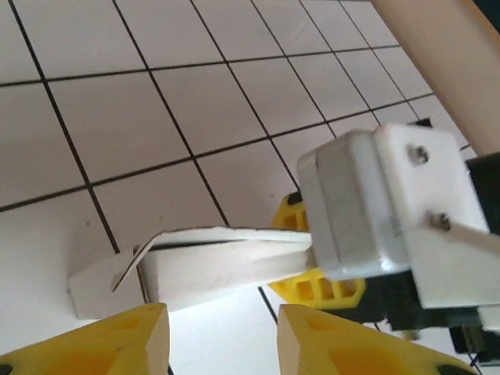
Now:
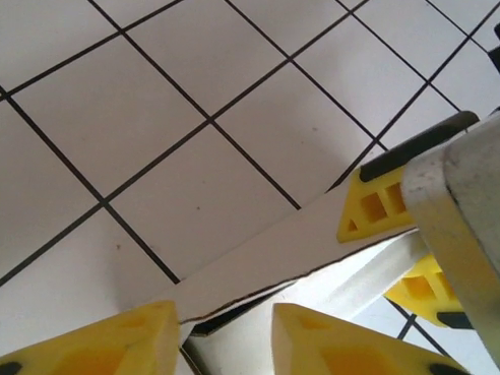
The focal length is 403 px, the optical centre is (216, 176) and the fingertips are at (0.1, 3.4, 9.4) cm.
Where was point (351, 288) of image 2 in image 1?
[259, 265]
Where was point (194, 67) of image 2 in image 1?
[194, 115]
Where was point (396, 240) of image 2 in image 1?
[299, 247]
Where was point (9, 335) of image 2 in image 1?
out of view
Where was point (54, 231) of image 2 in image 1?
[42, 192]
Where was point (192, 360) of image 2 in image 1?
[140, 271]
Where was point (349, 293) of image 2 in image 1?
[256, 267]
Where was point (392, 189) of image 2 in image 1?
[301, 212]
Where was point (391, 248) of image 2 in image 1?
[294, 255]
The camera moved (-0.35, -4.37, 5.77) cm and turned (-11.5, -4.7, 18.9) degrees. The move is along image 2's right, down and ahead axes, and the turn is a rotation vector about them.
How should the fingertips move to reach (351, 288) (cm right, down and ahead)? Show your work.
In image 1: (259, 265)
Lens distortion: small
With the camera's turn undone = (259, 265) rotated by (11.5, 4.7, -18.9) degrees = (304, 161)
Parallax in y = 161 - 288 = -127 px
Pixels from centre = 161 - 176 = -15 px
Depth = (focal length · move down - pixels from centre · move ahead) / parallax = (403 · (-4.37) - (-15) · 5.77) / (-127) = (-1761.11 - (-86.55)) / (-127) = -1674.56 / (-127) = 13.2 cm
Right of the camera = (x - centre x) · depth / focal length = (351 - 216) · 13.2 / 403 = 4.4 cm
Down from the camera = (y - centre y) · depth / focal length = (288 - 176) · 13.2 / 403 = 3.7 cm
From the fingertips = (right, down, depth) - fingertips = (4.4, 3.7, 13.2) - (0.1, 3.4, 9.4) = (4.3, 0.3, 3.8) cm
Between the fingers? no
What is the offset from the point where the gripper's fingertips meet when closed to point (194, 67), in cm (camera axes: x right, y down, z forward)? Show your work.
In image 1: (194, 115)
Lens distortion: small
With the camera's turn undone = (194, 115) rotated by (11.5, 4.7, -18.9) degrees = (193, 36)
Parallax in y = 36 - 67 = -31 px
Pixels from centre = 36 - 176 = -140 px
Depth = (focal length · move down - pixels from centre · move ahead) / parallax = (403 · (-4.37) - (-140) · 5.77) / (-31) = (-1761.11 - (-807.8)) / (-31) = -953.31 / (-31) = 30.8 cm
Right of the camera = (x - centre x) · depth / focal length = (194 - 216) · 30.8 / 403 = -1.7 cm
Down from the camera = (y - centre y) · depth / focal length = (67 - 176) · 30.8 / 403 = -8.3 cm
From the fingertips = (right, down, depth) - fingertips = (-1.7, -8.3, 30.8) - (0.1, 3.4, 9.4) = (-1.8, -11.7, 21.4) cm
Between the fingers? no
